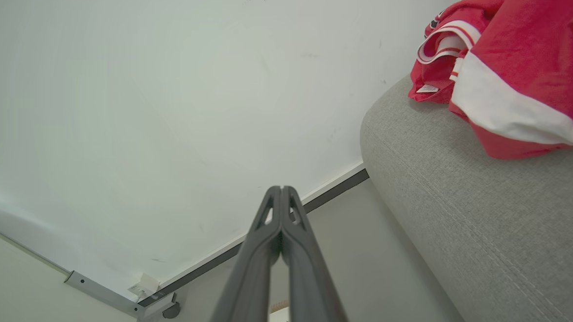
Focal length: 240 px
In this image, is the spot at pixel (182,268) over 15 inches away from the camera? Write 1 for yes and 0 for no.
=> 1
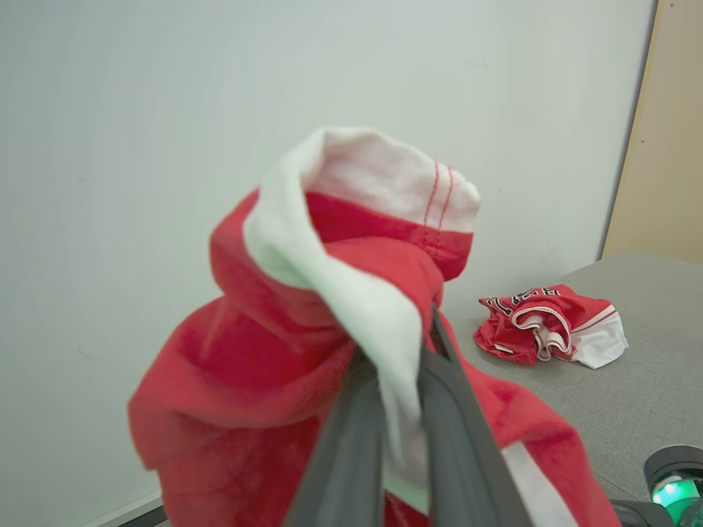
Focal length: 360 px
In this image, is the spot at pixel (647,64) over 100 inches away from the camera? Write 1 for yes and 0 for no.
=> 0
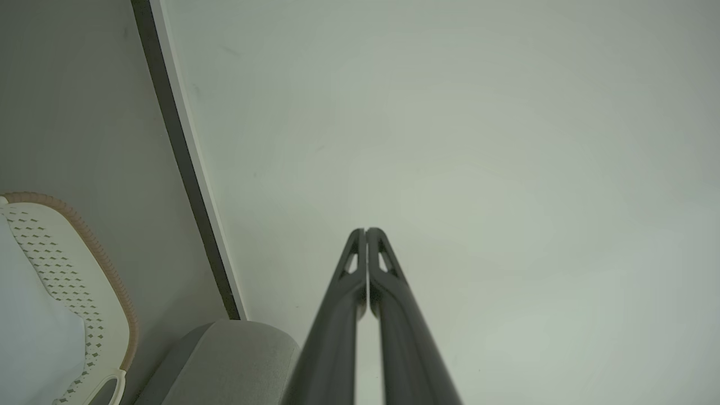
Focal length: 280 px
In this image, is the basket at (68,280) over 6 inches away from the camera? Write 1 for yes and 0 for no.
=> 1
